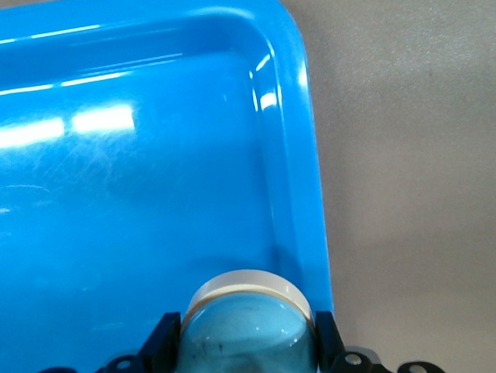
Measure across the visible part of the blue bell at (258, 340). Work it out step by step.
Actual size ≈ 5.4 cm
Opposite edges: (180, 340), (315, 340)
Size in pixels = 315 − 180 = 135 px
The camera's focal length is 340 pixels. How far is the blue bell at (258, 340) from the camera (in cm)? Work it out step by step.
Distance = focal length × actual size / size in pixels = 340 × 5.4 / 135 = 13.6 cm
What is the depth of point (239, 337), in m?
0.127
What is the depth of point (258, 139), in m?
0.177
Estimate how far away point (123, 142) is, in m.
0.179
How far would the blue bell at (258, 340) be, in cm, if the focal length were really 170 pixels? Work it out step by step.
Distance = focal length × actual size / size in pixels = 170 × 5.4 / 135 = 6.8 cm
